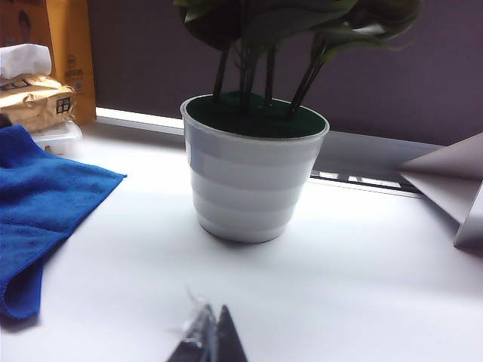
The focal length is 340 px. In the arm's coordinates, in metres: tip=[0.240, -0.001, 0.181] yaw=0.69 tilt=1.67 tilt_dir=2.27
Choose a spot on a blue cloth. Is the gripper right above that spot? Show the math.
Blue cloth: at (41, 211)
Where the gripper would land: below the image
Error right in the image ~ -0.216 m
Error up in the image ~ 0.271 m
Image right, in the arm's axes = (cos(yaw), sin(yaw)) = (cos(0.69), sin(0.69)) = (0.771, 0.637)
Image up, in the arm's axes = (-sin(yaw), cos(yaw)) = (-0.637, 0.771)
Move = error right * image right + error up * image up = -0.216 * (0.771, 0.637) + 0.271 * (-0.637, 0.771) = (-0.339, 0.071) m
Target = tip + move = (0.240, -0.001) + (-0.339, 0.071) = (-0.099, 0.070) m
Distance to move = sqrt((-0.339)**2 + 0.071**2) = 0.346 m
Lined up (within 0.02 m)? 0.346 >= 0.02, so no
